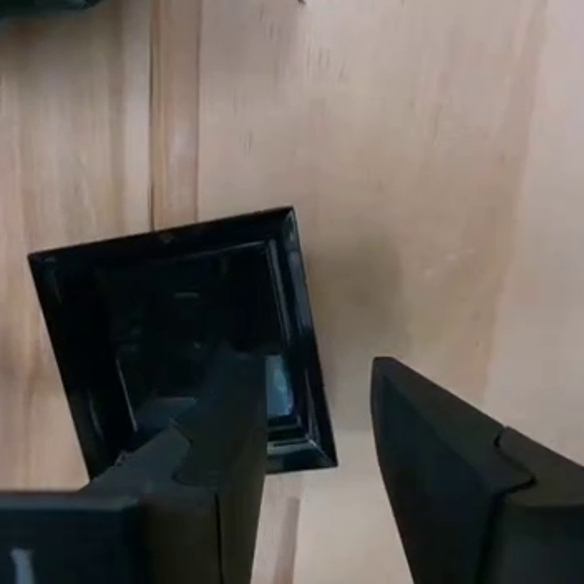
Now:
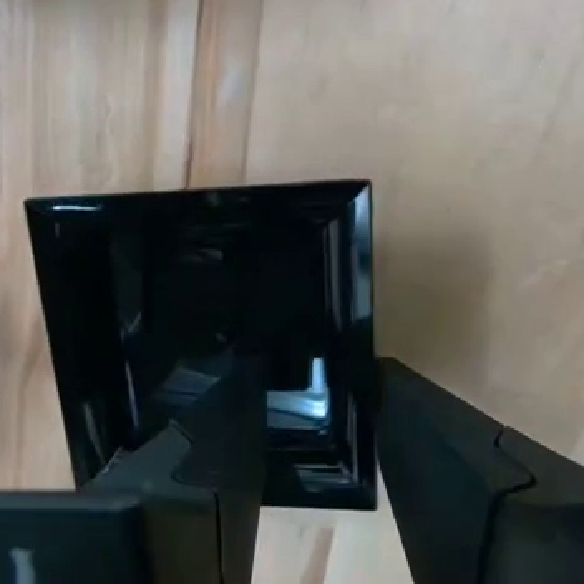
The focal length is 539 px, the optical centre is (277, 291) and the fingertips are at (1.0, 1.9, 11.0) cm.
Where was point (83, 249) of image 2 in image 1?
[73, 286]
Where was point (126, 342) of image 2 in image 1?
[121, 360]
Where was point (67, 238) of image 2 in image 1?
[60, 278]
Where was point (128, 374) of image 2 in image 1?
[118, 383]
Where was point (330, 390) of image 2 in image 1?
[289, 375]
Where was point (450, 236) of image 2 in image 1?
[363, 242]
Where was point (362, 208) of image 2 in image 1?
[290, 229]
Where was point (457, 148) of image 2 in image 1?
[358, 177]
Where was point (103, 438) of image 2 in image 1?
[102, 439]
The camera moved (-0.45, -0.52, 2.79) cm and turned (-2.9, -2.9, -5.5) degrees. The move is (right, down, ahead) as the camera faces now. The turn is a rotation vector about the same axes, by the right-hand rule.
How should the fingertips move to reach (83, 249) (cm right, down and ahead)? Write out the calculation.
Match in image 1: (73, 286)
Lens distortion: small
With the camera's turn undone = (73, 286) rotated by (2.9, 2.9, 5.5) degrees = (106, 241)
Shift in x = 106 - 83 = 23 px
Pixels from centre = 106 - 277 = -171 px
Depth = (focal length * move right - pixels from centre * move ahead) / shift = (539 * (-0.45) - (-171) * 2.79) / 23 = (-242.55 - (-477.09)) / 23 = 234.54 / 23 = 10.2 cm
Right of the camera = (x - centre x) * depth / focal length = (83 - 277) * 10.2 / 539 = -3.7 cm
Down from the camera = (y - centre y) * depth / focal length = (249 - 291) * 10.2 / 539 = -0.8 cm
Offset = (right, down, depth) - fingertips = (-3.7, -0.8, 10.2) - (1.0, 1.9, 11.0) = (-4.7, -2.7, -0.8) cm
Would closing now pinch that exact spot? no
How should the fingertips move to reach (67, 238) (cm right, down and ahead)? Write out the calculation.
Match in image 1: (60, 278)
Lens distortion: small
With the camera's turn undone = (60, 278) rotated by (2.9, 2.9, 5.5) degrees = (94, 232)
Shift in x = 94 - 67 = 27 px
Pixels from centre = 94 - 277 = -183 px
Depth = (focal length * move right - pixels from centre * move ahead) / shift = (539 * (-0.45) - (-183) * 2.79) / 27 = (-242.55 - (-510.57)) / 27 = 268.02 / 27 = 9.9 cm
Right of the camera = (x - centre x) * depth / focal length = (67 - 277) * 9.9 / 539 = -3.9 cm
Down from the camera = (y - centre y) * depth / focal length = (238 - 291) * 9.9 / 539 = -1.0 cm
Offset = (right, down, depth) - fingertips = (-3.9, -1.0, 9.9) - (1.0, 1.9, 11.0) = (-4.9, -2.9, -1.1) cm
Would closing now pinch that exact spot? no
